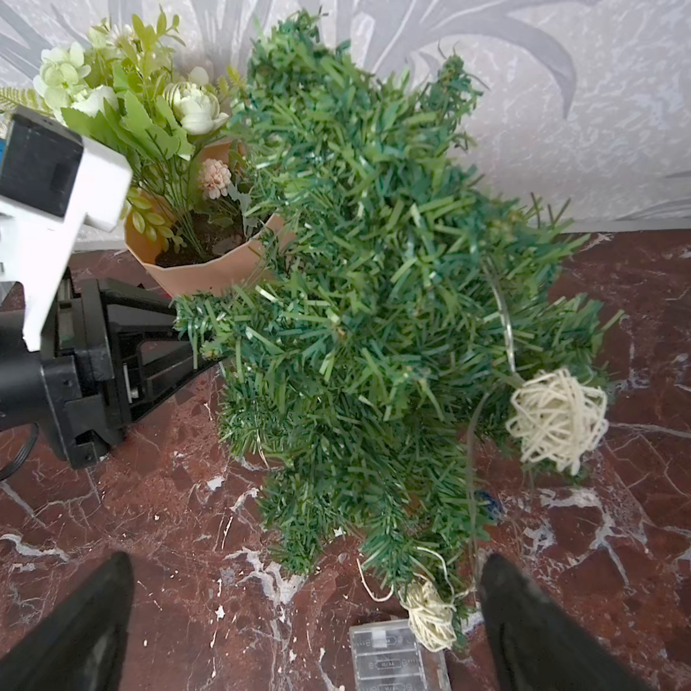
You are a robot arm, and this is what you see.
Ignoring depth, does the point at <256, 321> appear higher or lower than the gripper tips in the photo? The point at <256, 321> is higher in the photo.
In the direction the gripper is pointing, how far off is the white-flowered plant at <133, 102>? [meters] Close to 0.316 meters.
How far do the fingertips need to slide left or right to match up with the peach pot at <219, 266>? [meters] I'd say 0.087 meters left.
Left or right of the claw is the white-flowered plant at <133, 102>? Left!
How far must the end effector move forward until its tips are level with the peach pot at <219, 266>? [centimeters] The peach pot at <219, 266> is 31.9 centimeters ahead.
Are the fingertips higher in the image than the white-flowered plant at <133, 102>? No.
